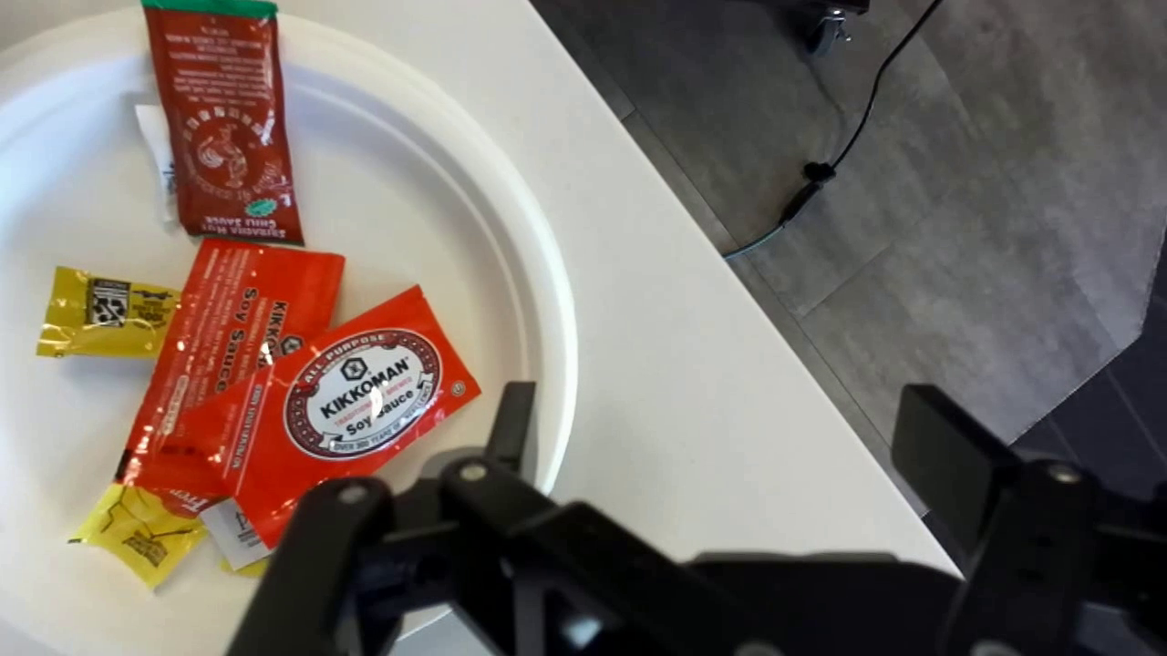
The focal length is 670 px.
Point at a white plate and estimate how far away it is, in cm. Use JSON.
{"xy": [419, 206], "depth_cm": 22.9}
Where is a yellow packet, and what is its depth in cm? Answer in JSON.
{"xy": [107, 315], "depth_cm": 21.5}
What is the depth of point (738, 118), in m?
1.097
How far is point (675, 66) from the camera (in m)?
1.072
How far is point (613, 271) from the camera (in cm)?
24.7
